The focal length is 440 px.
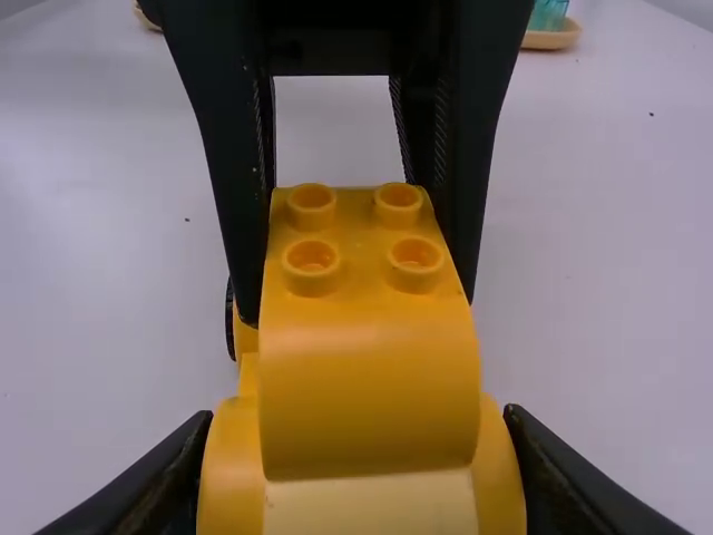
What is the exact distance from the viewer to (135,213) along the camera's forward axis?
0.17 metres

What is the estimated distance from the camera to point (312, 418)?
0.208 feet

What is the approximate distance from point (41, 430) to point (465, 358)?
4.19 inches

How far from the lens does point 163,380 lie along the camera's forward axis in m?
0.12

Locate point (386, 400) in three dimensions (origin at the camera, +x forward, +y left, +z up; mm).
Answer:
(64, -4, -19)

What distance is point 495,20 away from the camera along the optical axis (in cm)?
7.1

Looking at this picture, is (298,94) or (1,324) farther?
(298,94)

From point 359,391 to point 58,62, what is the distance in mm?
346

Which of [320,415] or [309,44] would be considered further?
[309,44]

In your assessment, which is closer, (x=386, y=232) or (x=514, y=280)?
(x=386, y=232)

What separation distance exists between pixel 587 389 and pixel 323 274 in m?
0.10

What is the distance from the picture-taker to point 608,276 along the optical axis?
0.16 meters

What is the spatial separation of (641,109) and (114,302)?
0.32 metres

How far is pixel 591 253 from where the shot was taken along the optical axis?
16.8 cm

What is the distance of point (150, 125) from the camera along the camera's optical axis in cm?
23.1

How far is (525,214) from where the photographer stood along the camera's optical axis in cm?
18.6

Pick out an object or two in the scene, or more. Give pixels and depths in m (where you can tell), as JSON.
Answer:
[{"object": "yellow plastic brick", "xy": [369, 344], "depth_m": 0.065}, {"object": "black wheel", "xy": [230, 319]}]

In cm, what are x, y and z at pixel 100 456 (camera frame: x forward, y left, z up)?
(10.3, 6.1, -4.4)
